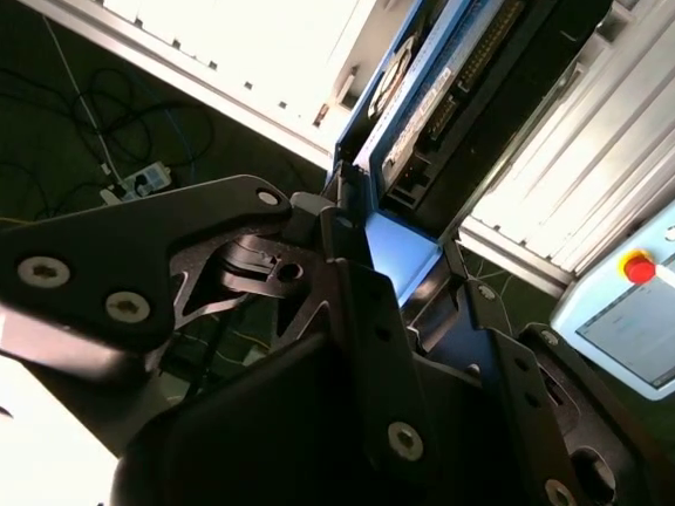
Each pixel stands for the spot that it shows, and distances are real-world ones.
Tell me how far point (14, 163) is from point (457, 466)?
5.612 ft

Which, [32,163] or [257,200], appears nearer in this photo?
[257,200]

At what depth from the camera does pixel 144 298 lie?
72 mm

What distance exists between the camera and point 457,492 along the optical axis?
0.07m

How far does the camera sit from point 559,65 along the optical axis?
11.3 centimetres

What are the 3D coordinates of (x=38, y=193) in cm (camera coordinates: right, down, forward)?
(-93.9, -18.6, 146.6)

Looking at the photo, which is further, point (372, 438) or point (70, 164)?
point (70, 164)

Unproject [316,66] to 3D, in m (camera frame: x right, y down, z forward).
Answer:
(-0.020, -0.187, 0.464)

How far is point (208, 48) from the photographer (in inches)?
18.22

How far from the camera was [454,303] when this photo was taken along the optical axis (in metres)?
0.12

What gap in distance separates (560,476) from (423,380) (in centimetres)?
2.7

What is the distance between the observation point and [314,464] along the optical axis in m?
0.06

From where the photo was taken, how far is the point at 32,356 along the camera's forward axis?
0.214ft

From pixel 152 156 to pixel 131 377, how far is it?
1.46 meters

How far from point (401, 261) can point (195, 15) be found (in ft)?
1.39

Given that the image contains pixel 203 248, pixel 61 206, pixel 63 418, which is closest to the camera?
pixel 63 418

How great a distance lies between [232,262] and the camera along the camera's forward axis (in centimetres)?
10.7

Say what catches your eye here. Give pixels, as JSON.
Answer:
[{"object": "disk", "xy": [442, 84]}]
